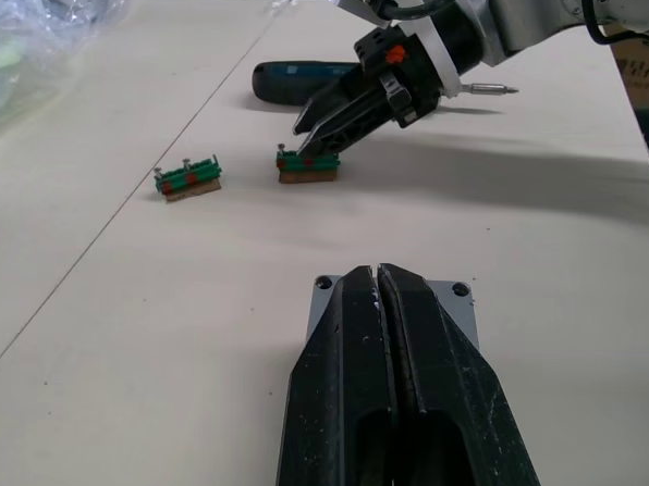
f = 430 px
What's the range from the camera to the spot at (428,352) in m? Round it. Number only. 0.06
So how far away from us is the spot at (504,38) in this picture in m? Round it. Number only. 0.27
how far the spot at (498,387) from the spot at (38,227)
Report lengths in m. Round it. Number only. 0.35
